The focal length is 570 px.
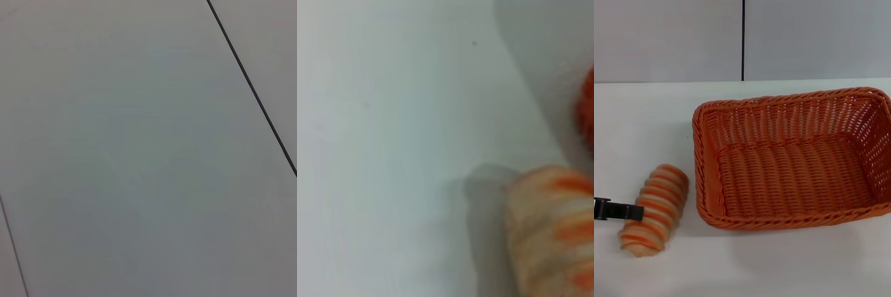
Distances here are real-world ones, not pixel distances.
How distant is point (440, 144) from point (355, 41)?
5.4 centimetres

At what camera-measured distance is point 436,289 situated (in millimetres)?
213

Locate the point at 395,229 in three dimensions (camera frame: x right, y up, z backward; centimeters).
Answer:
(-1.8, -3.0, -21.2)

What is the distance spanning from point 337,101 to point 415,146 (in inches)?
1.40

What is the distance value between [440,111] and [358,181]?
56mm

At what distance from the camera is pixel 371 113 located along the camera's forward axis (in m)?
0.226

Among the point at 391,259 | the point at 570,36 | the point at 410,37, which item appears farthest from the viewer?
the point at 570,36

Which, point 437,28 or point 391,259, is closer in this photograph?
point 391,259

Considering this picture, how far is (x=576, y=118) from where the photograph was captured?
0.309 m

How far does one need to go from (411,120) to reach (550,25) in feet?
0.445

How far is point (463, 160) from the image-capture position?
0.247 m

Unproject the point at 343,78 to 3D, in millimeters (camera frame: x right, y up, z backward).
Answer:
(-39, 27, -224)

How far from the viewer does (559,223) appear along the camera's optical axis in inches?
8.71

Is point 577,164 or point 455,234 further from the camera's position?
point 577,164

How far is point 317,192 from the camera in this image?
19.9 centimetres

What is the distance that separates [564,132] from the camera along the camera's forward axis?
11.74 inches

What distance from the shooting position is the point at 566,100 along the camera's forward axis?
31.0cm

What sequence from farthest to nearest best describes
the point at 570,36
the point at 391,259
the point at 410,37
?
the point at 570,36, the point at 410,37, the point at 391,259

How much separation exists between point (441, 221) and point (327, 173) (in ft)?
0.162

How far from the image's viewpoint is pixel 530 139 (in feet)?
0.919

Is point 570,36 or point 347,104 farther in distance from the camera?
point 570,36

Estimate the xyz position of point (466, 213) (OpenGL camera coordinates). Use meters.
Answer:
(0.009, -0.027, -0.236)

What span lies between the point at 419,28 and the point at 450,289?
0.117 meters
